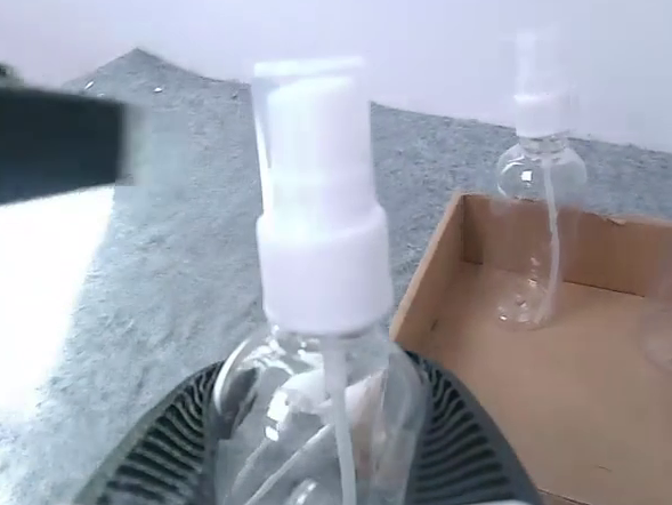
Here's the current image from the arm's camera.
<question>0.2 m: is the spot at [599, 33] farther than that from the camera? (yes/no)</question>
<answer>Yes</answer>
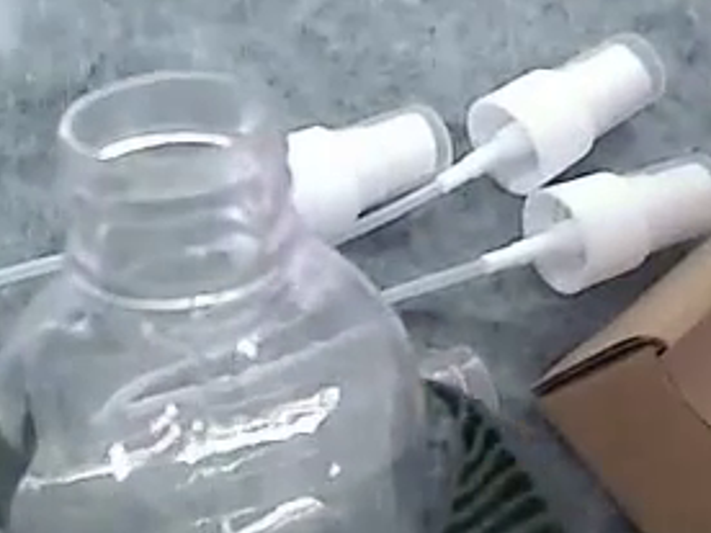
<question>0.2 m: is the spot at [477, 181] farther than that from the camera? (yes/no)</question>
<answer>Yes</answer>
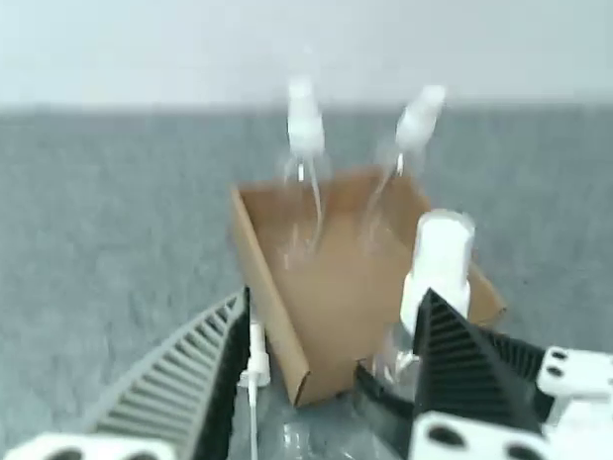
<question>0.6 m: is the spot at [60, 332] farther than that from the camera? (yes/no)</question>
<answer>No</answer>
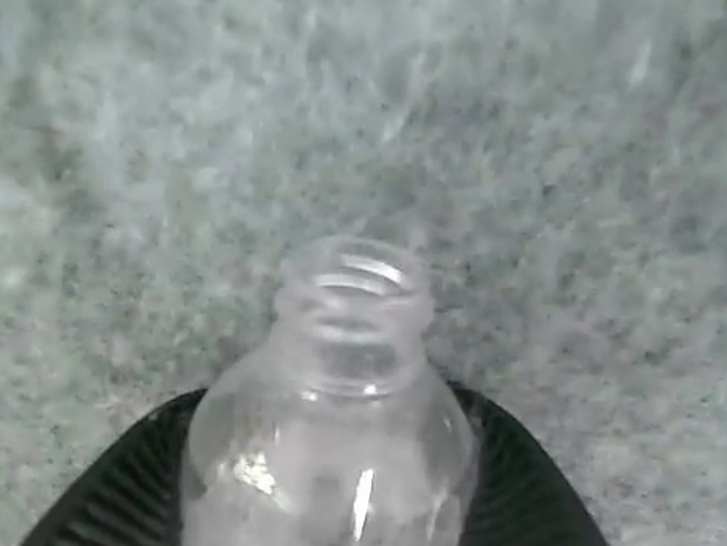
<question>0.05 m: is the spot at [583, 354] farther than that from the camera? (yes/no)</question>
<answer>Yes</answer>
